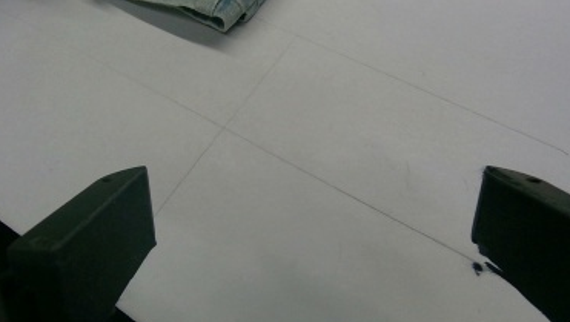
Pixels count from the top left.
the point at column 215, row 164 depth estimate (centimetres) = 19.3
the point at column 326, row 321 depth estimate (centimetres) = 15.8
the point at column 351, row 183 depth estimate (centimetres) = 19.1
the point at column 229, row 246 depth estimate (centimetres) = 17.2
